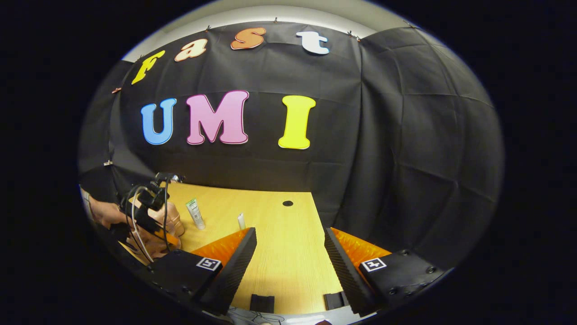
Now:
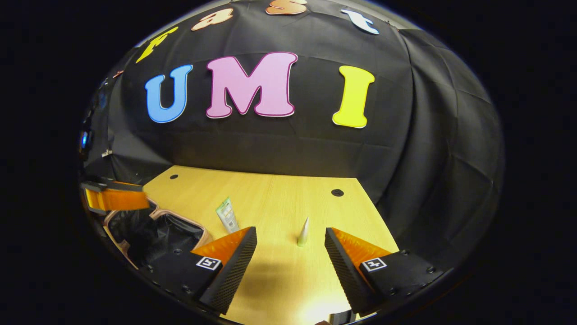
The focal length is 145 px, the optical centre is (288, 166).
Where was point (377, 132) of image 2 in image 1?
[323, 150]
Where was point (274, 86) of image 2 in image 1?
[232, 120]
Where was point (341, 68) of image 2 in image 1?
[284, 99]
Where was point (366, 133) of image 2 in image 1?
[312, 152]
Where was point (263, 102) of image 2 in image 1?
[225, 133]
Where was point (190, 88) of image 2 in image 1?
[175, 119]
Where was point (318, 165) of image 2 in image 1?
[271, 181]
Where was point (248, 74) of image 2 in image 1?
[214, 110]
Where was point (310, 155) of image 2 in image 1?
[264, 172]
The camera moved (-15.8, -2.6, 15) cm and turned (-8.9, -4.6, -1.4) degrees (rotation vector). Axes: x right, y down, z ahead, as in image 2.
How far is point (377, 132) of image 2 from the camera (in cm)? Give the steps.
In image 1: (323, 150)
Lens distortion: too large to triangulate
Estimated depth ≈ 53.0 cm
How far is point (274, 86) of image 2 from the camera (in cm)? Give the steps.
In image 1: (232, 120)
Lens distortion: too large to triangulate
Estimated depth ≈ 43.9 cm
